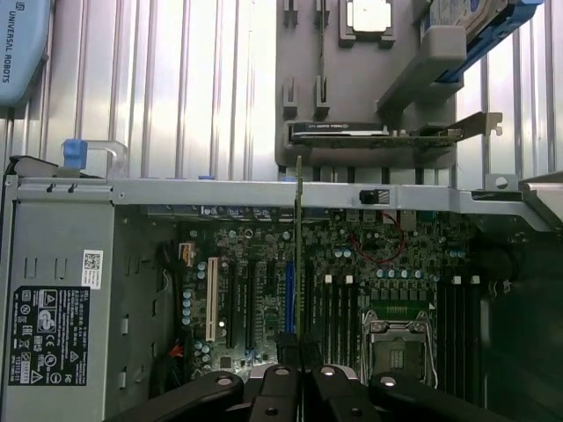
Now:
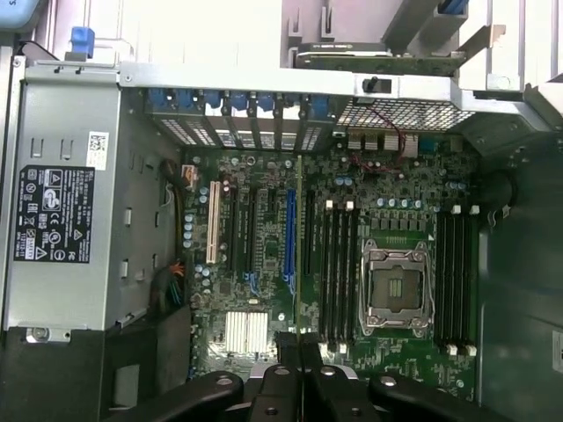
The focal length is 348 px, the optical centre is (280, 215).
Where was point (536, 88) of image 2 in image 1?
[534, 191]
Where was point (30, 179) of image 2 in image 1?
[24, 301]
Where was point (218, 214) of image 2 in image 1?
[217, 290]
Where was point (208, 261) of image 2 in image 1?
[208, 339]
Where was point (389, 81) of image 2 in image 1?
[386, 191]
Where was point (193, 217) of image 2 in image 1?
[191, 293]
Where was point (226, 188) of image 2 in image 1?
[224, 264]
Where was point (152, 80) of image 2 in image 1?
[146, 197]
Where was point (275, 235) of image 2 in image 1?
[275, 308]
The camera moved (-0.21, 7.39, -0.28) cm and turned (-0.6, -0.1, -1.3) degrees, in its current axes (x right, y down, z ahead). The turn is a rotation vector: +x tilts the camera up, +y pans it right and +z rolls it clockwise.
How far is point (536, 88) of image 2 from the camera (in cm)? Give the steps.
Same point in image 1: (534, 191)
Lens distortion: small
Corrected for the turn = (534, 191) rotated by (0.6, 0.1, 1.3) degrees = (536, 193)
Disparity in y = 193 - 88 = 105 px
Pixels from centre = 193 - 215 = -22 px
Depth = (focal length · move down - pixels from centre · move ahead) / disparity = (348 · 7.39 - (-22) · (-0.28)) / 105 = (2571.72 - 6.16) / 105 = 2565.56 / 105 = 24.4 cm
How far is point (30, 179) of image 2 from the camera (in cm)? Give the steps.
Same point in image 1: (24, 301)
Lens distortion: small
Corrected for the turn = (24, 301) rotated by (0.6, 0.1, 1.3) degrees = (24, 291)
Disparity in y = 291 - 179 = 112 px
Pixels from centre = 291 - 215 = 76 px
Depth = (focal length · move down - pixels from centre · move ahead) / disparity = (348 · 7.39 - 76 · (-0.28)) / 112 = (2571.72 - (-21.28)) / 112 = 2593 / 112 = 23.2 cm
